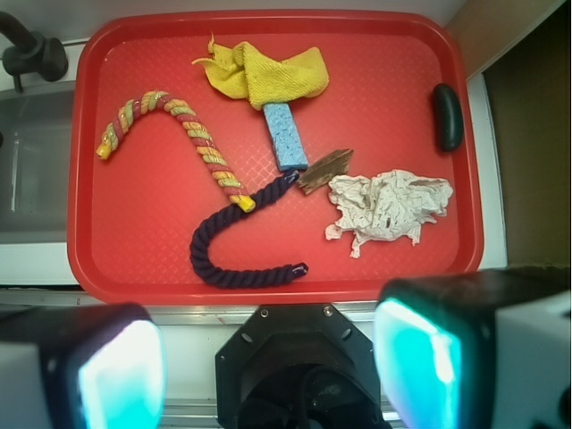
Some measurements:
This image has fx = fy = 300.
What does the pickle measure across, in inches?
Answer: 1.0
Distance of the pickle seen at (448,118) relative to the paper wad seen at (389,207), in inches?
Answer: 4.6
